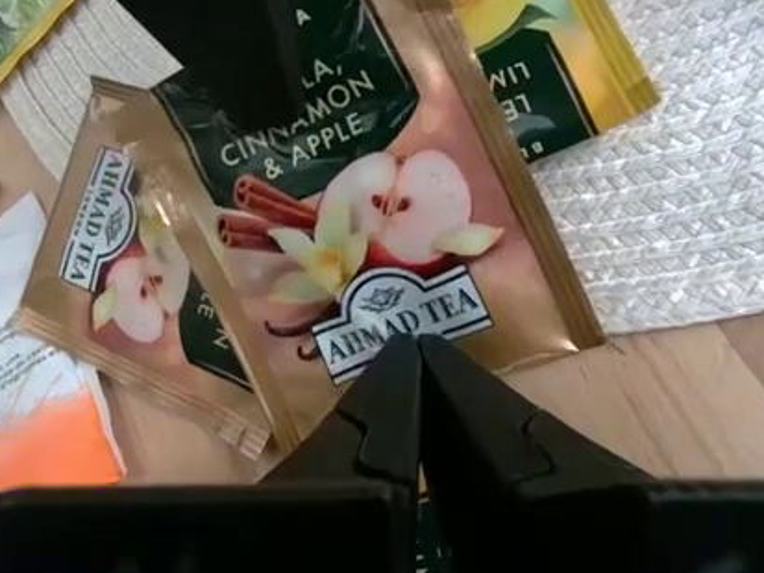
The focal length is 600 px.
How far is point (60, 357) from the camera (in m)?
0.14
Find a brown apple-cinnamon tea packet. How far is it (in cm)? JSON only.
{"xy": [367, 207], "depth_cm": 11.3}
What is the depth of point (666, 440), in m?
0.10
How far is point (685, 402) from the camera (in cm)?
9.7
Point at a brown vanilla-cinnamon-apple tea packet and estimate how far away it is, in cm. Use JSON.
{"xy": [117, 305], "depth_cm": 13.5}
